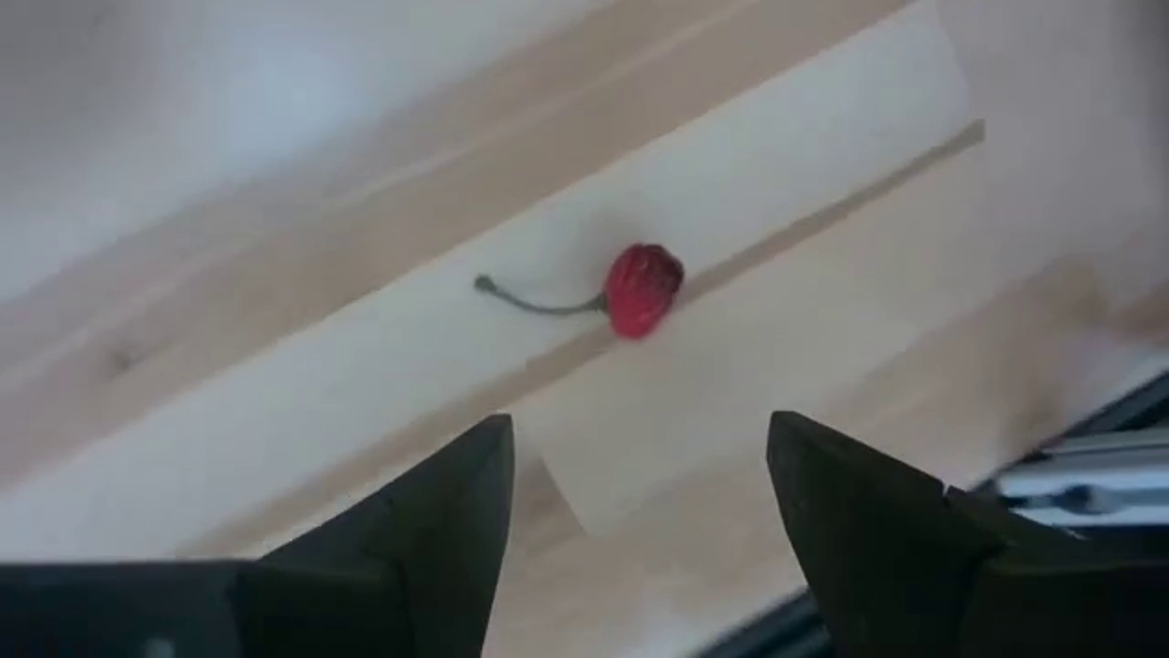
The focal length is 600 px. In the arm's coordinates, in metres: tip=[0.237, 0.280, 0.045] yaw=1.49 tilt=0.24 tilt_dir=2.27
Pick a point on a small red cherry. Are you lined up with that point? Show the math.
Small red cherry: at (638, 289)
Going straight down, the gripper lands at: (590, 362)
Gap right in the image ≈ 0.009 m
Gap up in the image ≈ 0.022 m
Image right, in the arm's axes = (cos(yaw), sin(yaw)) = (cos(1.49), sin(1.49)) = (0.081, 0.997)
Image up, in the arm's axes = (-sin(yaw), cos(yaw)) = (-0.997, 0.081)
Move = gap right × image right + gap up × image up = 0.009 × (0.081, 0.997) + 0.022 × (-0.997, 0.081) = (-0.021, 0.011) m
Goal = tip + move = (0.237, 0.280) + (-0.021, 0.011) = (0.216, 0.291) m
Length of the move = √((-0.021)² + 0.011²) = 0.024 m
Lined up (within 0.02 m)? 0.024 ≥ 0.02, so no
